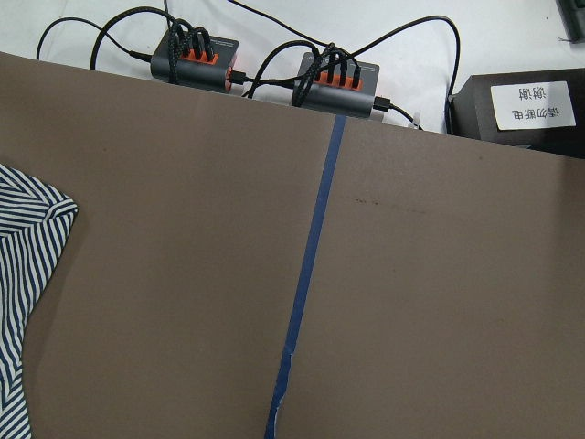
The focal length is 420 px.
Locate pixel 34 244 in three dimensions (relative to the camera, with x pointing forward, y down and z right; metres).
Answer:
(0.387, 0.024, -0.238)

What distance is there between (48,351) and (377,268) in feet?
0.99

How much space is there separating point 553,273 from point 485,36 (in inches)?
12.38

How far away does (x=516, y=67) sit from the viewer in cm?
51.3

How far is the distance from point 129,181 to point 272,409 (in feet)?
0.80

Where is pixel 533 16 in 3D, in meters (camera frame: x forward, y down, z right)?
(0.527, -0.253, 0.300)

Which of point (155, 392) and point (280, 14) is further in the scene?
point (280, 14)

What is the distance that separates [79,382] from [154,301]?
0.306 feet

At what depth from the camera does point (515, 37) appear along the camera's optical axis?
20.54 inches

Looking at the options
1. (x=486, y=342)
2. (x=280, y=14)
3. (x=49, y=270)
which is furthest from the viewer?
(x=280, y=14)

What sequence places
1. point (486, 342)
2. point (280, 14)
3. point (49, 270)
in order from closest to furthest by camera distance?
point (486, 342) < point (49, 270) < point (280, 14)

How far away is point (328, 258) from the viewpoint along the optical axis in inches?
14.97

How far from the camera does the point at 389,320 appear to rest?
1.208 ft

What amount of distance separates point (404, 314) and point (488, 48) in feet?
1.18

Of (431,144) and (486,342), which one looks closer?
(486,342)

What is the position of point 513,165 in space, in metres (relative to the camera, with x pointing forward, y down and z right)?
(0.390, -0.048, 0.202)

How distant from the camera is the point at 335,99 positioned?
1.585 feet

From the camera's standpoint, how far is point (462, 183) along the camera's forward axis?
1.274 feet

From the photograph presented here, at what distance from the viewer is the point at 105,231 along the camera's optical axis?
39.4 cm

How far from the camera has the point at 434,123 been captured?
50.4 centimetres

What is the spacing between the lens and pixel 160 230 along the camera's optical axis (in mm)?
391

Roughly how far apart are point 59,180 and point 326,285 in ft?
0.90
